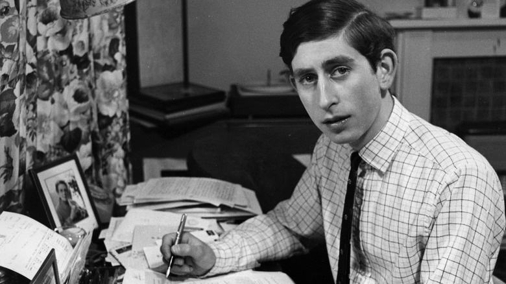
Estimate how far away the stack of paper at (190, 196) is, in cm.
136.3
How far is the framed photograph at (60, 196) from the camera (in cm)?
127.2
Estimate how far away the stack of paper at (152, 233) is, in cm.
121.7
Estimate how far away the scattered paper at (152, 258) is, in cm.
110.8
